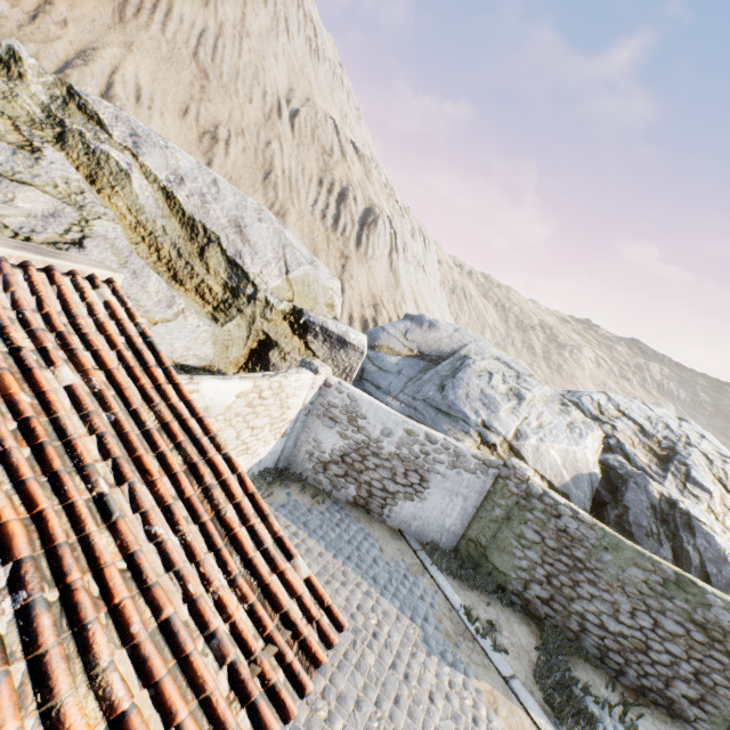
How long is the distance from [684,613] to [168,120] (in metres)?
38.4

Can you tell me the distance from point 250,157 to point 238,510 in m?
36.3

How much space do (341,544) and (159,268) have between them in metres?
8.27

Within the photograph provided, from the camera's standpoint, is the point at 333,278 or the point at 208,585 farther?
the point at 333,278

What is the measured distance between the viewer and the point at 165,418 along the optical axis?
3145 mm

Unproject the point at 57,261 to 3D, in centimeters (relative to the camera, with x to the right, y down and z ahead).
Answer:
(-296, -99, 352)

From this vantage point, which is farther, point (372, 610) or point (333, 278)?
point (333, 278)

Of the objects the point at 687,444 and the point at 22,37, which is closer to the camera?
the point at 687,444

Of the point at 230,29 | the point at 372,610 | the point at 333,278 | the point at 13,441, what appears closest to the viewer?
the point at 13,441

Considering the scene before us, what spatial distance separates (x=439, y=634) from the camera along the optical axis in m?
7.41

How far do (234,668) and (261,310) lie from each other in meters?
9.04

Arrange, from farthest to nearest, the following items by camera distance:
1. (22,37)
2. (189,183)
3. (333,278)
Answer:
1. (22,37)
2. (333,278)
3. (189,183)

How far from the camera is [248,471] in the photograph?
9094 mm

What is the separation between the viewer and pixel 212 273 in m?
10.1

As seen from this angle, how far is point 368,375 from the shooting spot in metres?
12.5

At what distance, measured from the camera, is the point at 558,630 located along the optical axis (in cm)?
894

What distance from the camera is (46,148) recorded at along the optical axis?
327 inches

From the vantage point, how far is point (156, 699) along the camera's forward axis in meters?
1.85

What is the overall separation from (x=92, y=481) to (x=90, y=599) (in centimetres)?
71

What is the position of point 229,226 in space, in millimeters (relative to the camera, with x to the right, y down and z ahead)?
(-4042, -4144, 10914)

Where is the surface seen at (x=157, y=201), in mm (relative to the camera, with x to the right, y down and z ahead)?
(-5583, -4414, 9844)

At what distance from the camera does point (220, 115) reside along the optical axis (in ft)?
106

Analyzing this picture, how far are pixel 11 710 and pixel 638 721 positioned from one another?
11167 millimetres
